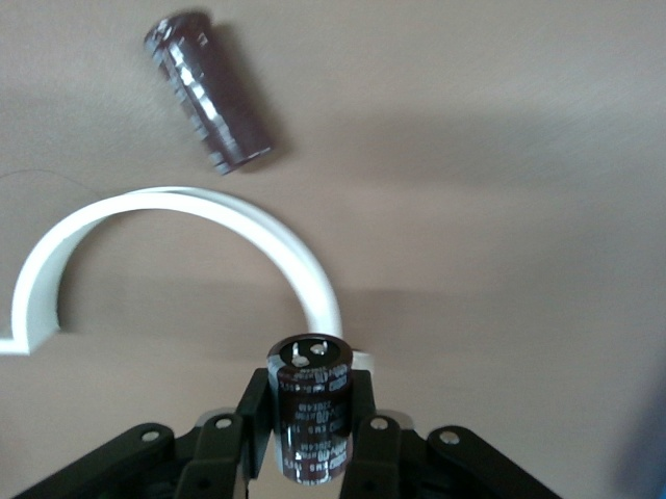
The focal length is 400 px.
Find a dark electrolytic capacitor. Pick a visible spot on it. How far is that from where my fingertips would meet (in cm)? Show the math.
Where the fingertips would meet: pixel (311, 406), depth ~ 16.4 cm
Dark electrolytic capacitor: pixel (185, 49), depth ~ 15.7 cm
Forward = object depth - fingertip depth = 15.7 - 16.4 = -0.7 cm
Right of the fingertips ~ -4.9 cm
Down from the fingertips ~ -14.3 cm
Straight-line distance = sqrt(forward**2 + right**2 + down**2) = sqrt((-0.7)**2 + (-4.9)**2 + (-14.3)**2) = 15.1 cm
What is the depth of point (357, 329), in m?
0.22
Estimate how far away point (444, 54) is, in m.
0.18
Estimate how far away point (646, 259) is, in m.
0.21
